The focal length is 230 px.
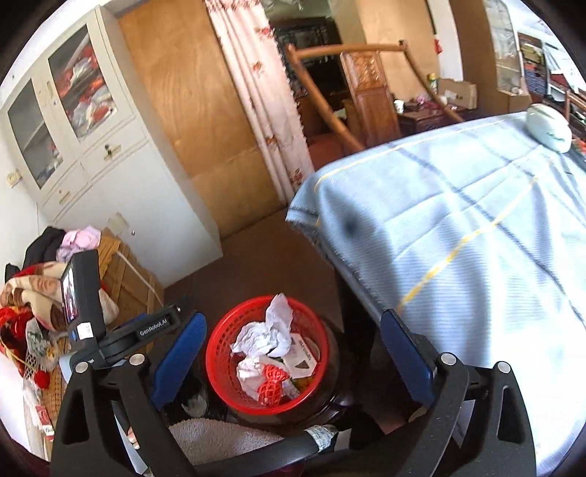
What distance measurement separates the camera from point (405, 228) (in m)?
0.13

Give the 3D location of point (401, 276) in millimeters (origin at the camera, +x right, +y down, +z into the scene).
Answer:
(60, 15, 117)

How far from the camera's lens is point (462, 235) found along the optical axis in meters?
0.11

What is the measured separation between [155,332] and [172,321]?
2.1 cm

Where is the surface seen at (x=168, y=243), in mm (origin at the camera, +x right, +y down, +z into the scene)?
(-723, -30, 1142)

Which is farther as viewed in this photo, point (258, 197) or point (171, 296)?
point (258, 197)

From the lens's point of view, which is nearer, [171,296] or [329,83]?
[171,296]

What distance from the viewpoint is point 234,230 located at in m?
1.70

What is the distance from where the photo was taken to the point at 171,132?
1.16 m

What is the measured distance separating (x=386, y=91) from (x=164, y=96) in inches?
50.45

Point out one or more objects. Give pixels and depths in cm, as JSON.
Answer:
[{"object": "paper", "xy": [264, 336], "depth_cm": 34.2}, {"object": "basket", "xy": [219, 341], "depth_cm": 35.3}]

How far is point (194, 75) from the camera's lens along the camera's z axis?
1003mm

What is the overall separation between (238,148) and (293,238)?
72.8 centimetres

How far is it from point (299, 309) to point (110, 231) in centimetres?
118.7

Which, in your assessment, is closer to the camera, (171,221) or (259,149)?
(171,221)

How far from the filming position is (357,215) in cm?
16.3

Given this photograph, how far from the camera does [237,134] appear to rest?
1.33m

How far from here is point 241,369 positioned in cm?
32.9
